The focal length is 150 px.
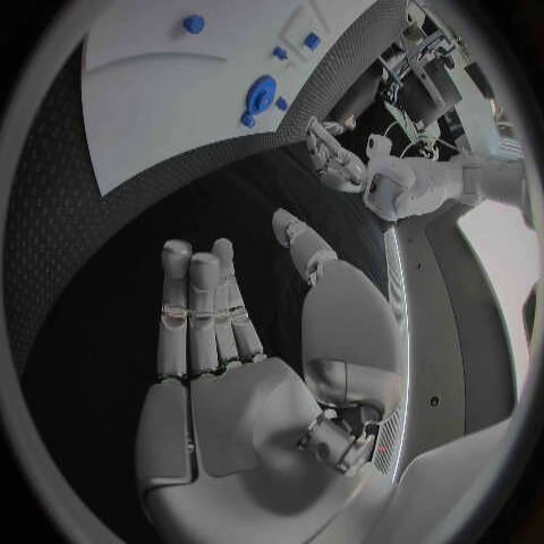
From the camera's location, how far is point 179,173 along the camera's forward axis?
0.673 feet

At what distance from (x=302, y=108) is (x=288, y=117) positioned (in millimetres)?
56

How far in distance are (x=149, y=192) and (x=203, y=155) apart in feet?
0.340

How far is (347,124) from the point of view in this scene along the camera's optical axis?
46.40 inches

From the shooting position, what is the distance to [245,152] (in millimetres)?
329

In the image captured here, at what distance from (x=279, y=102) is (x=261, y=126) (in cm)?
5.9

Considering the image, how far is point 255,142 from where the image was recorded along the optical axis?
1.073 feet

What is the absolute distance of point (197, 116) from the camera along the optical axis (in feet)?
0.462

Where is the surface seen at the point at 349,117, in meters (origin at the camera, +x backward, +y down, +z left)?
(-1.086, -1.215, -0.808)

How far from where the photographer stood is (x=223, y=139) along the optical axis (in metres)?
0.229

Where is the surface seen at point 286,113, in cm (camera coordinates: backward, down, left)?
(-31.2, -32.3, -4.8)

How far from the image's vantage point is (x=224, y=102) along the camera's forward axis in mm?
155

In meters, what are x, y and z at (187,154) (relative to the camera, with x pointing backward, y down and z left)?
(-0.188, -0.142, 0.121)

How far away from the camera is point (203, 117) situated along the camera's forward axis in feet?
0.491

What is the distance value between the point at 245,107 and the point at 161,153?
144 mm

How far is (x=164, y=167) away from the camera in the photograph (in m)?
0.167

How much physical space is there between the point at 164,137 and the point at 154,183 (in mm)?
65
